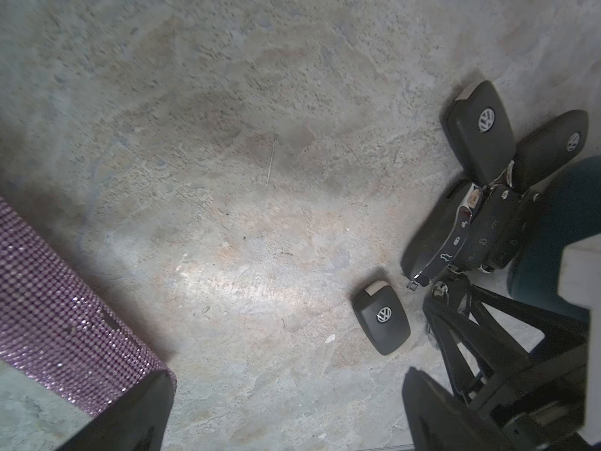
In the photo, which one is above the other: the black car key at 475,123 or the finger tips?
the black car key at 475,123
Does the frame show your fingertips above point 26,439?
yes
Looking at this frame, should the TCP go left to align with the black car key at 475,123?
no
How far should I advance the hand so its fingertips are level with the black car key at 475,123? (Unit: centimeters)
10.4cm
